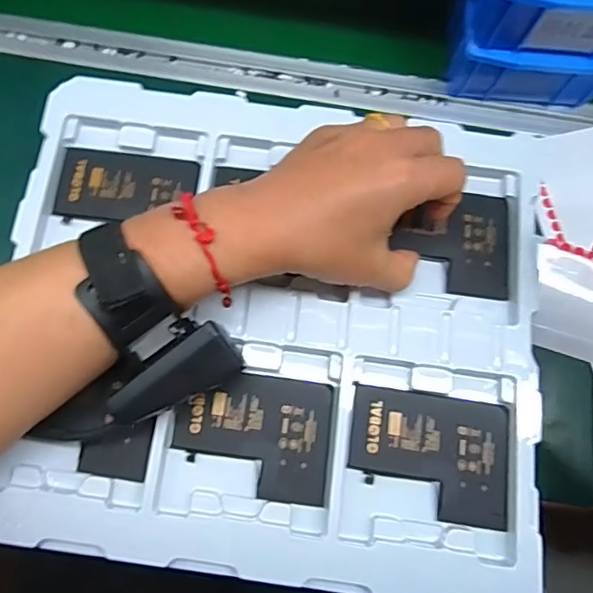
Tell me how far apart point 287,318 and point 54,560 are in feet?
0.962

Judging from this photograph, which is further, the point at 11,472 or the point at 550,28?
the point at 550,28

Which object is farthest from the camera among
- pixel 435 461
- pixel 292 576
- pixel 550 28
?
pixel 550 28

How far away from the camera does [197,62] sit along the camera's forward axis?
0.486m

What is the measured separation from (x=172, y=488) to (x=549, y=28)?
0.408 meters

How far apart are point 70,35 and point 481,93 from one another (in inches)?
14.58

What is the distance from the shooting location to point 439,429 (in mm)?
324

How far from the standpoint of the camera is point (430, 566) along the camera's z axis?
30.1cm

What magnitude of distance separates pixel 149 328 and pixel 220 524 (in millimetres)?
113

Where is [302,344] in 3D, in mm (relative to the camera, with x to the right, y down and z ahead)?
(3, 28, 324)

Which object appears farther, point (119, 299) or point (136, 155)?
point (136, 155)

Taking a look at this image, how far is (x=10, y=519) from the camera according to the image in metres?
0.285

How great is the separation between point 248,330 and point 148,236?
8.8 centimetres

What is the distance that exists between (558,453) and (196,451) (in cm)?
29.4

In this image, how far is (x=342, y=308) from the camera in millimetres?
330

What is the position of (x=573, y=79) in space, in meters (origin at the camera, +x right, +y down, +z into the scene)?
(0.233, -0.183, 0.478)

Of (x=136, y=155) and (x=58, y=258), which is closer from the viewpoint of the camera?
(x=58, y=258)

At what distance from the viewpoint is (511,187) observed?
36.3 cm

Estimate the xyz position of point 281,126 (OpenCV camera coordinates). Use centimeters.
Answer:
(-1.0, -11.0, 35.4)

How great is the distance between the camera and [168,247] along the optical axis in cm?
26.2

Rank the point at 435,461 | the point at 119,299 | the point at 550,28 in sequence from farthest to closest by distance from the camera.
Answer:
the point at 550,28, the point at 435,461, the point at 119,299

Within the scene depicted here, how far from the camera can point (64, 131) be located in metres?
0.345

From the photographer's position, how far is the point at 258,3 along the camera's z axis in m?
0.647
